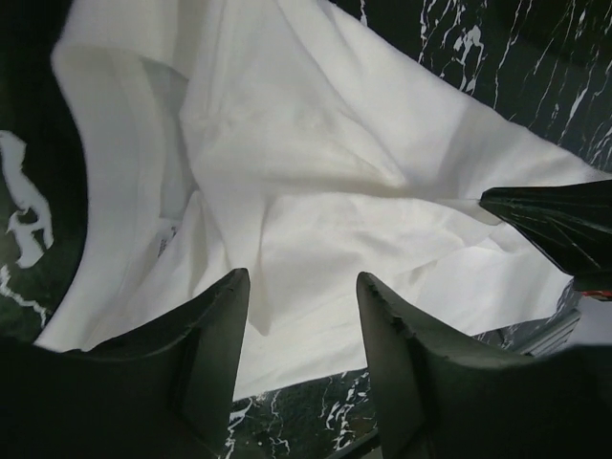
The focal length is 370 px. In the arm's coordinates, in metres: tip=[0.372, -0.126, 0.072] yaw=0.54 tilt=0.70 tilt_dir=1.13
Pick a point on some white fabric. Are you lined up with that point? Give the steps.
White fabric: pixel (337, 158)
Going straight down, the gripper lands at: (250, 236)
Offset right in the picture: about 0.052 m
Offset up in the picture: about 0.029 m
Picture right, in the arm's axes = (cos(yaw), sin(yaw)) = (cos(0.54), sin(0.54)) = (0.858, 0.514)
Picture up, in the arm's axes = (-sin(yaw), cos(yaw)) = (-0.514, 0.858)
Move = offset right * picture right + offset up * picture up = 0.052 * (0.858, 0.514) + 0.029 * (-0.514, 0.858) = (0.030, 0.052) m
Goal = tip + move = (0.372, -0.126) + (0.030, 0.052) = (0.402, -0.074) m
Distance to move = sqrt(0.030^2 + 0.052^2) = 0.060 m
Lined up (within 0.02 m)? 0.060 >= 0.02, so no
